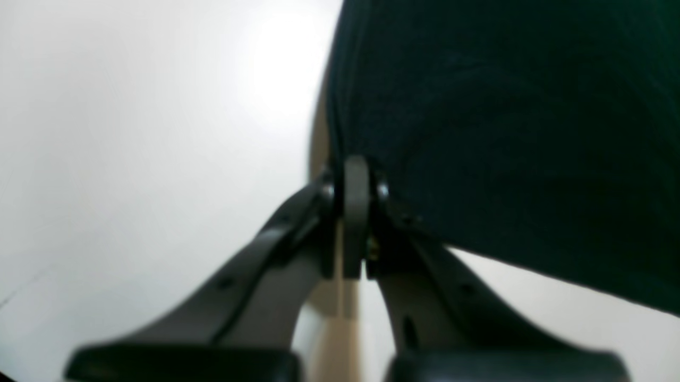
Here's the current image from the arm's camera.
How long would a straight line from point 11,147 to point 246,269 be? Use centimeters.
15 cm

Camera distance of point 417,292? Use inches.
3 in

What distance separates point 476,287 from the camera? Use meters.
0.06 m

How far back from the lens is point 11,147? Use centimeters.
13 cm

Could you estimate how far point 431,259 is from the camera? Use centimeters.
7 cm

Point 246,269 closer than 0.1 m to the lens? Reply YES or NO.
YES

